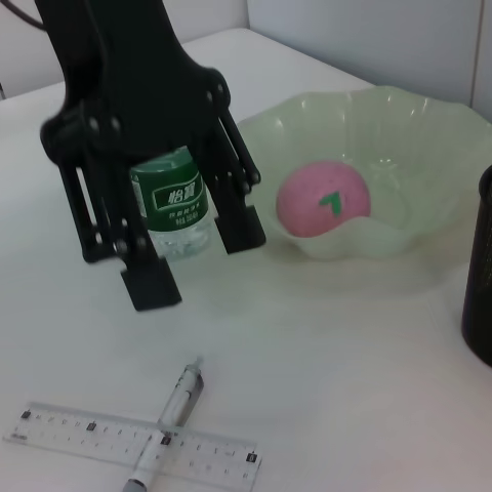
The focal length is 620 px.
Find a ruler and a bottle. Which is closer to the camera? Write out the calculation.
Ruler: pixel (210, 460), depth: about 33.0 cm
Bottle: pixel (169, 187), depth: about 45.2 cm
Compare the depths: 33.0 < 45.2
Closer: ruler
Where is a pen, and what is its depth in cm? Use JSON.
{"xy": [180, 404], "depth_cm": 36.5}
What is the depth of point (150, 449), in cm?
34.1
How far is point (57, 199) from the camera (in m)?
0.605
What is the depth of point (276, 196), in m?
0.519
